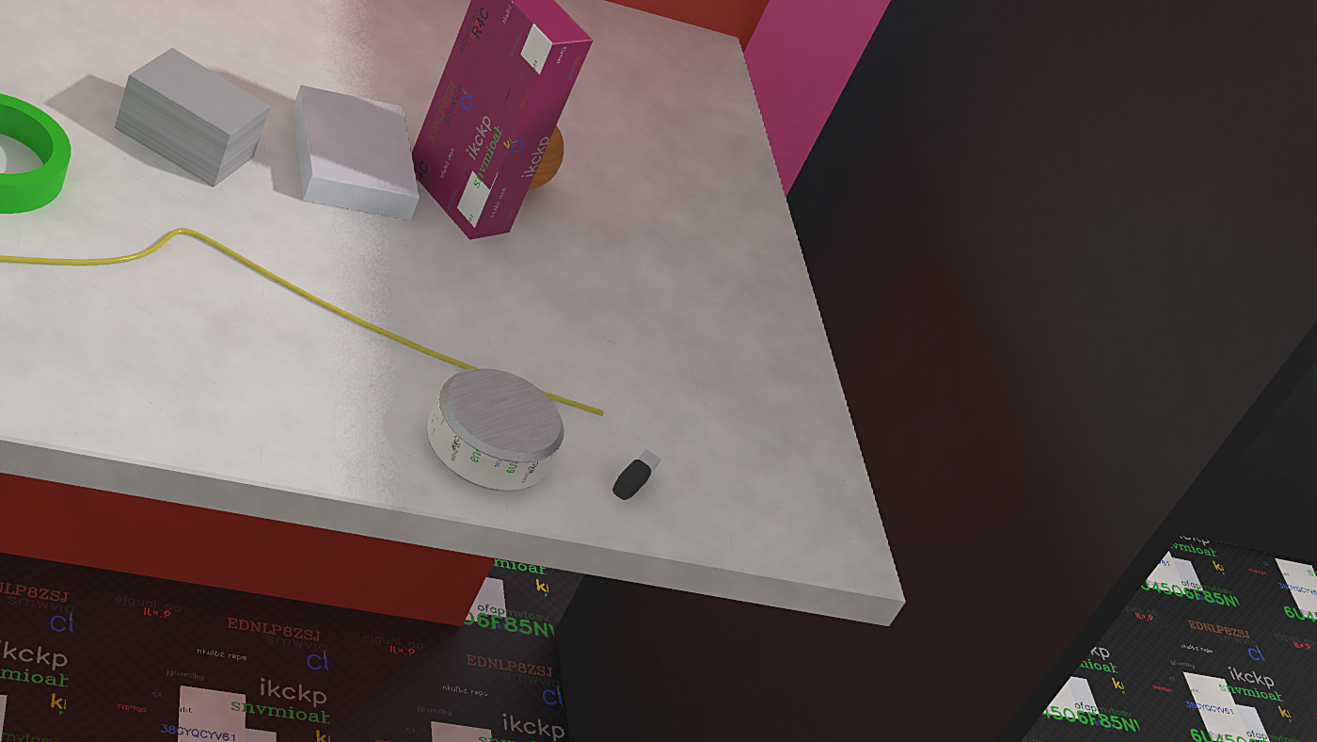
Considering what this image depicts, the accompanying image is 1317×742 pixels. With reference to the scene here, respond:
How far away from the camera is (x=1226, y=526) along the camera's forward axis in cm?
311.0

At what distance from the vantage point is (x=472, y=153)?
4.874ft

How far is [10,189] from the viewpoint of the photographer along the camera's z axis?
132.1 centimetres

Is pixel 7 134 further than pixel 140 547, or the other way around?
pixel 140 547

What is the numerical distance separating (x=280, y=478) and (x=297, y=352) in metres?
0.120

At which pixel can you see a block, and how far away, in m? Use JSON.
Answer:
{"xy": [191, 117], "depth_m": 1.414}

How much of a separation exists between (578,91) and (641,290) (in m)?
0.255

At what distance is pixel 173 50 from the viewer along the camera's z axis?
4.781ft

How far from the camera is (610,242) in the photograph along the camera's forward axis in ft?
5.170

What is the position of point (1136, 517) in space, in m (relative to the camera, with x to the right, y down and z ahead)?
(0.324, 0.099, 1.390)

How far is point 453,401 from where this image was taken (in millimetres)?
1311

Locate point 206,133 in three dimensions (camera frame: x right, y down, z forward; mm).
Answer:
(-312, -164, 1416)

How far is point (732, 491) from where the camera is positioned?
140.9 centimetres

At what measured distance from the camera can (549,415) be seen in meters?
1.337

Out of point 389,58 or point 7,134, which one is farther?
point 389,58

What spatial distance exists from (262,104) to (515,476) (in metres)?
0.348

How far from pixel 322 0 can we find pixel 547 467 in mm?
542

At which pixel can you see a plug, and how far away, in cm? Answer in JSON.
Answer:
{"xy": [635, 475], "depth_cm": 135.6}
